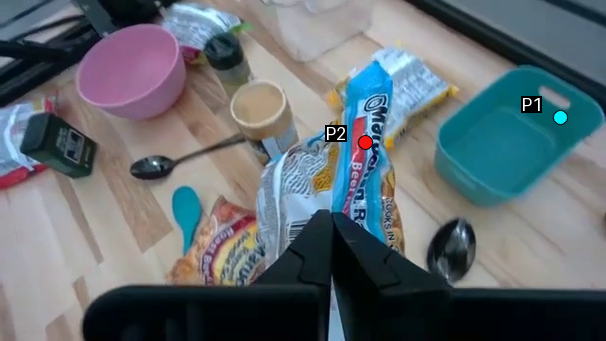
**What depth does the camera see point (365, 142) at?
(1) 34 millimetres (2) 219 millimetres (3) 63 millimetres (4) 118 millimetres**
(4) 118 millimetres

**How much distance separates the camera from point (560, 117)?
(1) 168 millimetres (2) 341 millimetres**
(2) 341 millimetres

